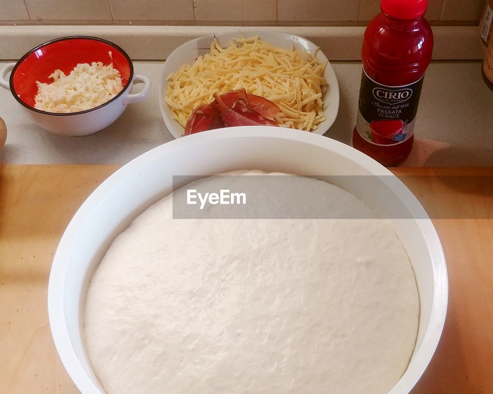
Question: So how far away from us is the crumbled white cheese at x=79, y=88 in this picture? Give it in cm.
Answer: 94.5

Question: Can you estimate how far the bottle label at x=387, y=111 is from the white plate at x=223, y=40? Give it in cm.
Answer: 28.1

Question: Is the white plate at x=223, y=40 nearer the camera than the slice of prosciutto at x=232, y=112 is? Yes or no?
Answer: No.

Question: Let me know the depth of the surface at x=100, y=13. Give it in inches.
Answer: 41.3

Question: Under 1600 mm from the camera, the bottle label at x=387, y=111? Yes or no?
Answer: Yes.

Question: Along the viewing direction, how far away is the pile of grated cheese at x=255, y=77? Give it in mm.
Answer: 953

